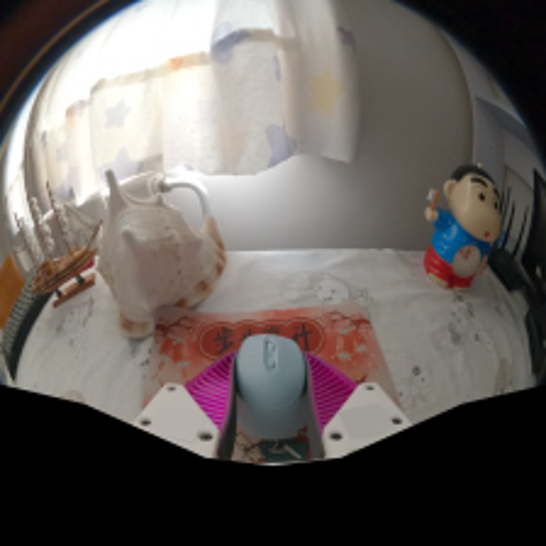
distance camera point (x=208, y=376)
Give it in cm. Tell me briefly. The depth is 11.0 cm.
From the camera's point of view, is point (x=337, y=201) more than 24 cm away? (yes/no) Yes
Work out how far point (x=227, y=193) is from the camera's viewpoint. Give it in cm. Tell me briefly. 53.0 cm, roughly.
Checking: how far is point (x=288, y=137) from my camera right now (cm)? Tell me briefly. Around 39.6 cm.
